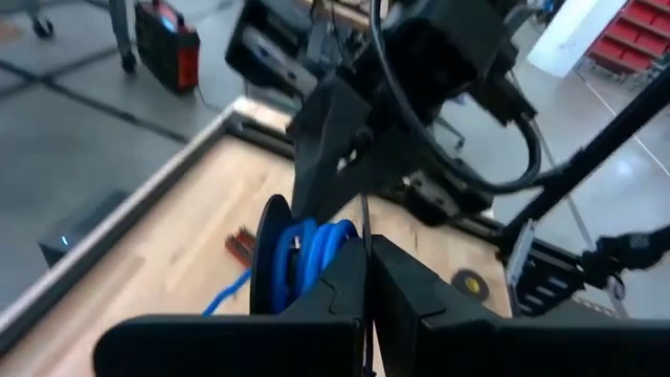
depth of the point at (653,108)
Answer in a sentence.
The depth is 570mm.

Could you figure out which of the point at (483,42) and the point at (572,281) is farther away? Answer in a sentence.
The point at (572,281) is further.

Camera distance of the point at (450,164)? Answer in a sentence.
The camera is 182mm from the point at (450,164).

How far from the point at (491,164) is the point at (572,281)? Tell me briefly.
About 2077mm, straight-line.

